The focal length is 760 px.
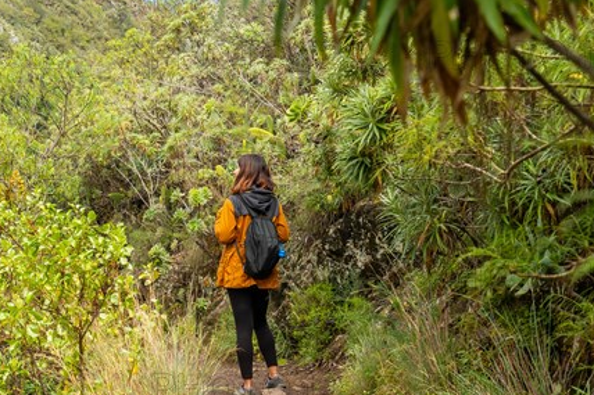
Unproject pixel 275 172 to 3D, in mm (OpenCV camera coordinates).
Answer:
(-301, -348, 10656)

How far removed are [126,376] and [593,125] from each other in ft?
14.6

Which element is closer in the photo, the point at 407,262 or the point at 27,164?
the point at 407,262

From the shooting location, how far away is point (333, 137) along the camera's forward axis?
7.71m

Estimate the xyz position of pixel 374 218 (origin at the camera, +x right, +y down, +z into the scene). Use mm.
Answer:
(872, 236, 8659)

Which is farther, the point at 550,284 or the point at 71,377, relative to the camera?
the point at 71,377

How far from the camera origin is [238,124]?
1228 centimetres

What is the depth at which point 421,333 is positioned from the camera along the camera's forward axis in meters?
5.61

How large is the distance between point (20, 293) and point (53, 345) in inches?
21.9

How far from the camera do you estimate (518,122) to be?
13.9ft

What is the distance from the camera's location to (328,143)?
7.89 m

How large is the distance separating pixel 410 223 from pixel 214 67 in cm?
836

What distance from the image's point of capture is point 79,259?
18.0 feet

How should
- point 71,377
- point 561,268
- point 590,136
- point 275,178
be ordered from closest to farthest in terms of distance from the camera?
1. point 590,136
2. point 561,268
3. point 71,377
4. point 275,178

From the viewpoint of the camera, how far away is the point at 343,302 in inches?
348

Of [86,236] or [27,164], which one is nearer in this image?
[86,236]

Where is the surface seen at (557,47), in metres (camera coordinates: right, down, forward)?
(0.65, -0.38, 1.92)

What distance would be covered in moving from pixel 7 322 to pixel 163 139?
26.8 feet

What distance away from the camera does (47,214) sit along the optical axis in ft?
20.0

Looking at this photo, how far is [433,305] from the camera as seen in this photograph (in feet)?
19.0

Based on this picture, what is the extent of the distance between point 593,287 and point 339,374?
3.63 meters

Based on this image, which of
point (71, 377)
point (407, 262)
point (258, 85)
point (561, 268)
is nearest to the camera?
point (561, 268)

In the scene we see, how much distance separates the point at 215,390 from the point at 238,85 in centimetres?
686
